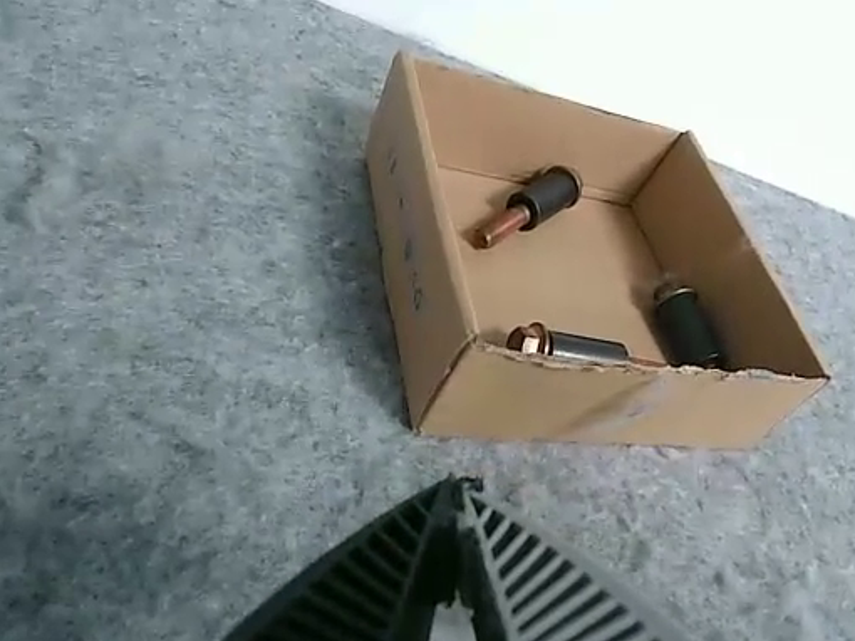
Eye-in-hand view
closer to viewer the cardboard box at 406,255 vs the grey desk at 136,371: grey desk
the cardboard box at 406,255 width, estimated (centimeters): 15.8
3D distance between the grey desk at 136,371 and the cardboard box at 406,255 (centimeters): 9.5
